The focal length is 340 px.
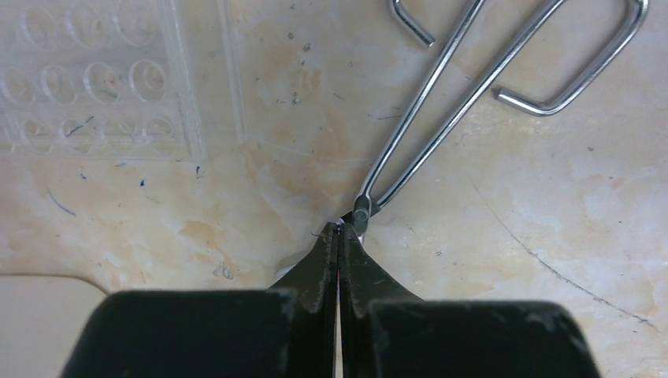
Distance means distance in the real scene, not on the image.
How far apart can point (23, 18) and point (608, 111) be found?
24.4 cm

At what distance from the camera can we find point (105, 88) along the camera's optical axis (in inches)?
6.13

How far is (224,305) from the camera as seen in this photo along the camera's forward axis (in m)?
0.039

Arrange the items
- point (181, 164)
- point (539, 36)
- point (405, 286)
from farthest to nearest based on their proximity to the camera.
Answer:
1. point (181, 164)
2. point (539, 36)
3. point (405, 286)

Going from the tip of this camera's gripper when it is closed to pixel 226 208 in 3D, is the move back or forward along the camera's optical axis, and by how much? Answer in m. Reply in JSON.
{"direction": "forward", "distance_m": 0.019}

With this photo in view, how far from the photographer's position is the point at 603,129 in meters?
0.123

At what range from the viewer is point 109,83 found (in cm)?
15.4

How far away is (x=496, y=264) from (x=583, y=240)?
35 millimetres

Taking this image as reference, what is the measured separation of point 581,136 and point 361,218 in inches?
3.55

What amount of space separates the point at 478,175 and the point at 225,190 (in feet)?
0.376

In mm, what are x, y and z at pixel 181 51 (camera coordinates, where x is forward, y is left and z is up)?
(142, 67, 58)

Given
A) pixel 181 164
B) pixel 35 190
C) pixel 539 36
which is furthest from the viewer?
pixel 35 190

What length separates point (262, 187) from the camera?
0.524 ft

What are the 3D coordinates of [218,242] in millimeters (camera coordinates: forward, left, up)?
(177, 63, -28)

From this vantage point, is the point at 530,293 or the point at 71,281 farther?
the point at 71,281

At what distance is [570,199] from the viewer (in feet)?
0.441

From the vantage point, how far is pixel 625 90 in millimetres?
117

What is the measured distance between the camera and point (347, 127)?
14.1 cm

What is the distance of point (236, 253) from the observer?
178 millimetres

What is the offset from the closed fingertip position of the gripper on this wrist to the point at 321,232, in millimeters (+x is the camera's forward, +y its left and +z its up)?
(14, 9, -2)

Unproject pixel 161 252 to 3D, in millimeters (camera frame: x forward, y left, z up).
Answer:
(188, 99, -35)

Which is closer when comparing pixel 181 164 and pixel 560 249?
pixel 560 249

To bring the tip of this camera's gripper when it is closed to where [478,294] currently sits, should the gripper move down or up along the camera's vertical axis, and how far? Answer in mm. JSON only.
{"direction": "down", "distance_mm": 30}

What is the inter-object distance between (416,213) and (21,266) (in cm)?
24.9

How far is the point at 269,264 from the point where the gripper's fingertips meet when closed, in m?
0.049

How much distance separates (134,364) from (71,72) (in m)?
0.179
